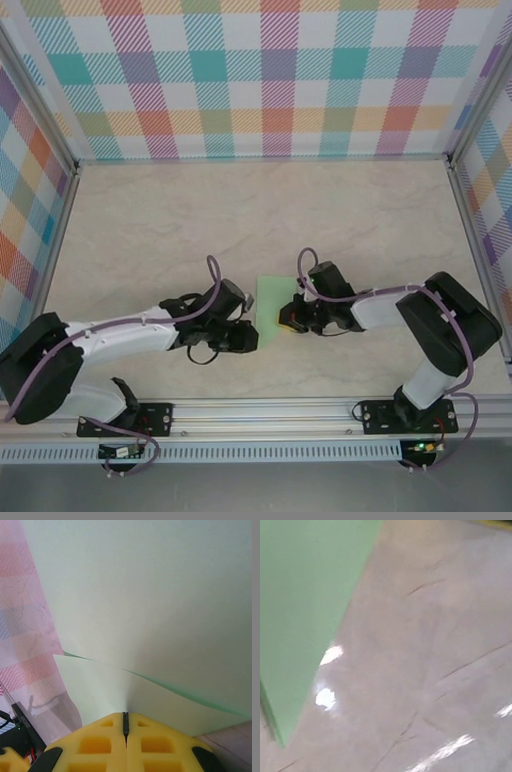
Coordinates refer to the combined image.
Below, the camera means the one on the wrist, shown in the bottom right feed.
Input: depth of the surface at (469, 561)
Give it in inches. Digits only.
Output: 6.5
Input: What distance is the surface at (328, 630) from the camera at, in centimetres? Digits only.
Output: 13.0
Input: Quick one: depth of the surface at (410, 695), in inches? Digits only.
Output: 6.3
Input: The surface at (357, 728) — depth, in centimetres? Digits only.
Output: 14.6
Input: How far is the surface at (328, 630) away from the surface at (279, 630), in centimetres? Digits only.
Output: 1.7
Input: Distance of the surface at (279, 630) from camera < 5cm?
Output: No
